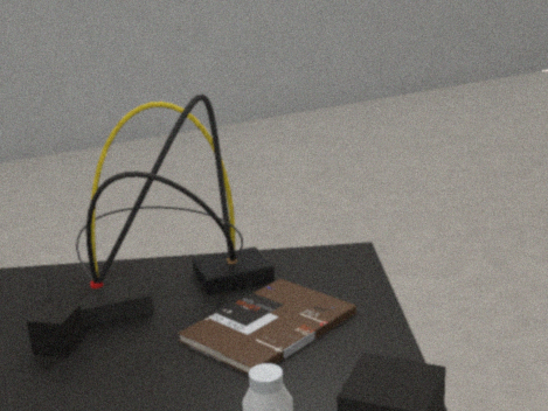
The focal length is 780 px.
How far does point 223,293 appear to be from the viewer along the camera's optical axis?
1065mm

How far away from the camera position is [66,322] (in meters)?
0.92

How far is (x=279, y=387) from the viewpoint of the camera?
691 millimetres

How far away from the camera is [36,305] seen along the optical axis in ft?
3.48

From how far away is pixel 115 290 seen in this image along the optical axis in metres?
1.02

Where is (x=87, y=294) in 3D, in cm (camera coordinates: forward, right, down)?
(101.6, -24.6, 11.7)

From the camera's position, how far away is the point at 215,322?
38.05 inches

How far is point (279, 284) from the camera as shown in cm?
105.8

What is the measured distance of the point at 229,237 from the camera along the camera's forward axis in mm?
1048

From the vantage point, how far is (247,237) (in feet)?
9.43
